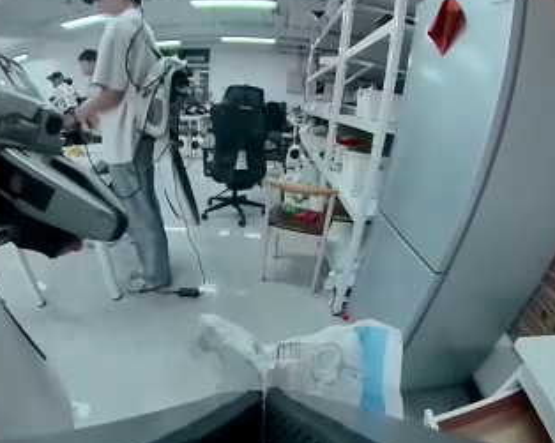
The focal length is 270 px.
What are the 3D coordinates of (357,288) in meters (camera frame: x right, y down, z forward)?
(0.465, 0.379, 1.470)

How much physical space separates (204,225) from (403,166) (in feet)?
6.446

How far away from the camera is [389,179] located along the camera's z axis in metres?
1.207

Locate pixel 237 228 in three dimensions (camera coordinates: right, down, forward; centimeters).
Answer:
(-38.5, 6.6, 256.7)

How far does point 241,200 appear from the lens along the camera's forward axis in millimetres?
2925

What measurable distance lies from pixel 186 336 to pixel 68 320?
0.764m

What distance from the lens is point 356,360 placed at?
0.125 meters

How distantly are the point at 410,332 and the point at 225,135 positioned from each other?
2080mm

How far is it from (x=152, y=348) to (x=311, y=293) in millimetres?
1095

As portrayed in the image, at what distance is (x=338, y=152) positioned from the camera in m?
2.375

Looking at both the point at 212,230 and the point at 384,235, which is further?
the point at 212,230

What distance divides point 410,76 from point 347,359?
124.9 centimetres

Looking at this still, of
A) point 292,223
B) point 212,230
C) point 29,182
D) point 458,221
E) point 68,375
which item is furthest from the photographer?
point 212,230

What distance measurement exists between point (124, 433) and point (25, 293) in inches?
85.84

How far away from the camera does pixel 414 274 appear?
929 mm

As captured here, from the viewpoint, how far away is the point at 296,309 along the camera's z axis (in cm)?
165.7

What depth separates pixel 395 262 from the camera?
1092 mm

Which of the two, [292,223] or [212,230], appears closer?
[292,223]

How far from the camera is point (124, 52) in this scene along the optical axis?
1011mm

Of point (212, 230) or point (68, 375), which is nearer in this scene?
point (68, 375)

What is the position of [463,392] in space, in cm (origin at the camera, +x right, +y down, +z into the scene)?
(108.0, 93.8, 116.5)

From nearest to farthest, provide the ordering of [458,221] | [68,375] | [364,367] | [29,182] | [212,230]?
[364,367] → [29,182] → [458,221] → [68,375] → [212,230]

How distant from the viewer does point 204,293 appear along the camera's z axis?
168.2 centimetres
